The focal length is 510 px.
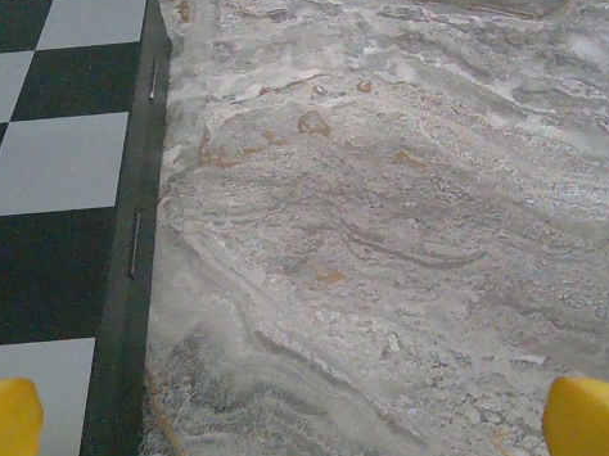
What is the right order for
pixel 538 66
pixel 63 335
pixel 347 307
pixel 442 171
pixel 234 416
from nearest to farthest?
pixel 63 335 → pixel 234 416 → pixel 347 307 → pixel 442 171 → pixel 538 66

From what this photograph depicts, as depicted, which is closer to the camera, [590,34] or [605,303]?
[605,303]

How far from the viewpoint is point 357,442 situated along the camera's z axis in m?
0.143

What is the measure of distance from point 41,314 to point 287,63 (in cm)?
16.7

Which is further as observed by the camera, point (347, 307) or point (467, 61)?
point (467, 61)

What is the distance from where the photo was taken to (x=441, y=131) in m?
0.214

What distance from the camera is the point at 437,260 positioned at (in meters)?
0.177

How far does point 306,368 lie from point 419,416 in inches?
1.40

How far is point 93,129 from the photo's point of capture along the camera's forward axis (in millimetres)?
159

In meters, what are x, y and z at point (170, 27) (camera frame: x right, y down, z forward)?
(-0.071, -0.106, 0.261)

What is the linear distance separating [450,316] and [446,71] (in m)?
0.126

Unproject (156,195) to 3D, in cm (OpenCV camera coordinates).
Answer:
(-5.6, -1.2, 18.8)

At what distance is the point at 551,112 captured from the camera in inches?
8.66

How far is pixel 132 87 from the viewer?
17.1 cm

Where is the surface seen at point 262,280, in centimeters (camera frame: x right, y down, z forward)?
(-1.4, 1.8, 17.3)

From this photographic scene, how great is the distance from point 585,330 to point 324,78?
148 mm

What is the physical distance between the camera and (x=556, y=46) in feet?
0.810

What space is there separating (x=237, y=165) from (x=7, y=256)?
3.75 inches

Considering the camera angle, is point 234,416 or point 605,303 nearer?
point 234,416

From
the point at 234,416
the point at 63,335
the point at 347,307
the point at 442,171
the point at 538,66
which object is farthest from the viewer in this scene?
the point at 538,66

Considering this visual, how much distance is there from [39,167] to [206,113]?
0.087 metres

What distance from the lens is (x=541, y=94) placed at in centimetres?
22.7

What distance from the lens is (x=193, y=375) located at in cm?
15.4
